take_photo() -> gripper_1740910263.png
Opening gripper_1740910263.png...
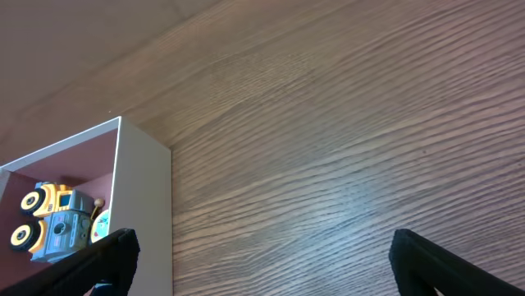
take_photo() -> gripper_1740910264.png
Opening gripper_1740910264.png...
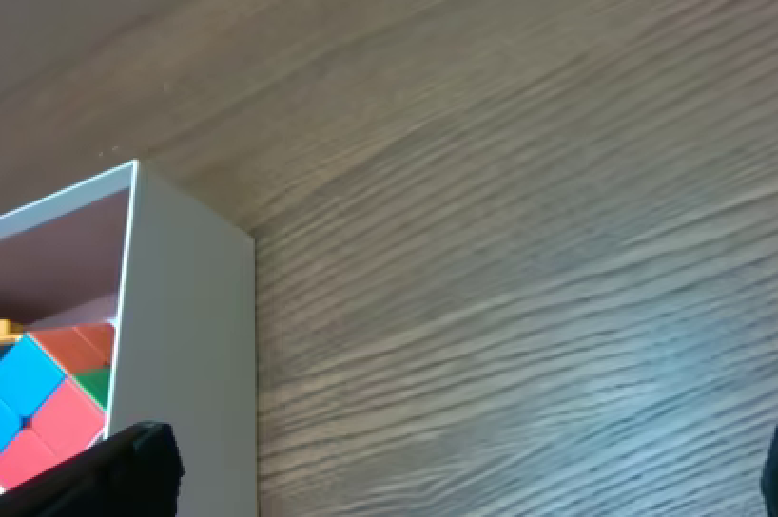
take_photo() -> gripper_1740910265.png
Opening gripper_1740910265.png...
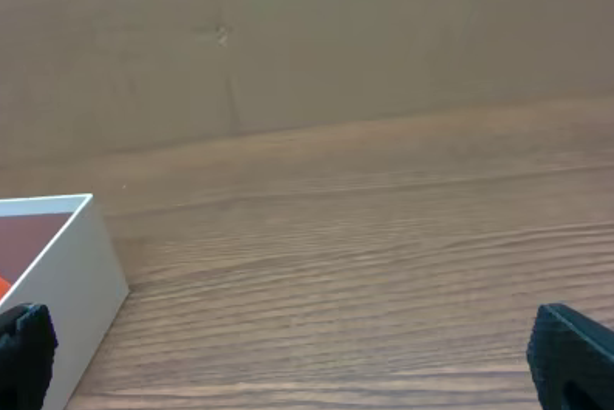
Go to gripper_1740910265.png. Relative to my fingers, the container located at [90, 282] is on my left.
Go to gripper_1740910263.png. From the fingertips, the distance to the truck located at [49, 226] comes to 33.6 centimeters.
